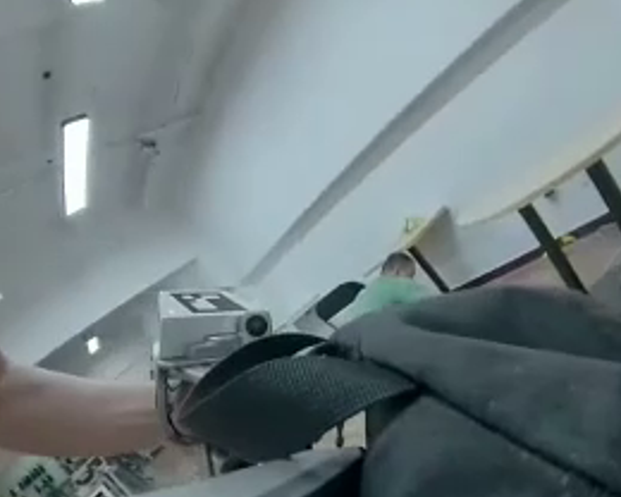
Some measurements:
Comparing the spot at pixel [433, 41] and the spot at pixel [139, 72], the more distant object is the spot at pixel [139, 72].
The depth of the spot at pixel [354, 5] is 2.2 m.
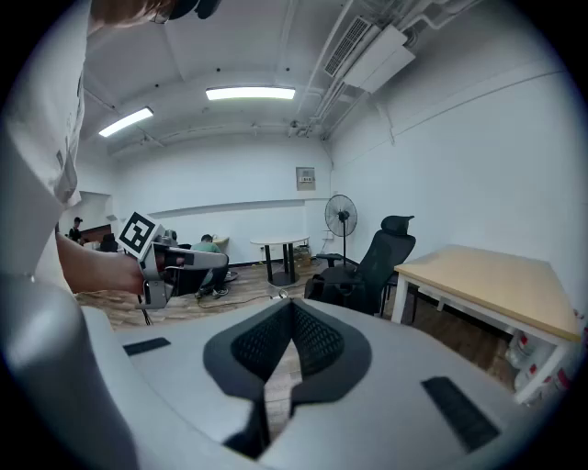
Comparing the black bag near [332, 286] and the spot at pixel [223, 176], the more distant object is the spot at pixel [223, 176].
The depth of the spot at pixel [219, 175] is 2.6 m.
